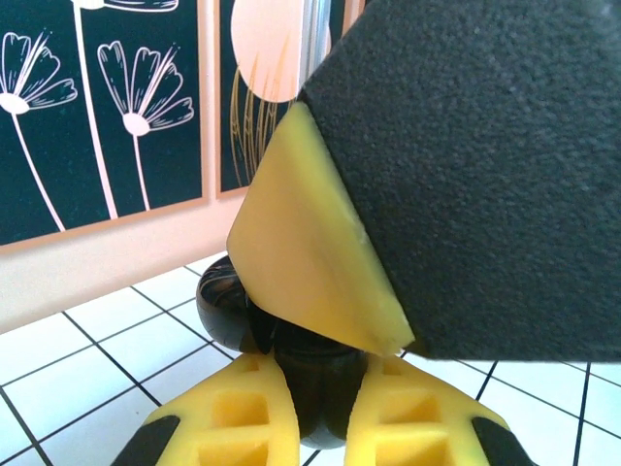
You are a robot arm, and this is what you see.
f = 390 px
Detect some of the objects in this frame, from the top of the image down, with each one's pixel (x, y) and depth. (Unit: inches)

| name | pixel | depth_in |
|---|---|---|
| botanical wall picture | [260, 63] | 28.0 |
| botanical wall picture | [100, 115] | 20.2 |

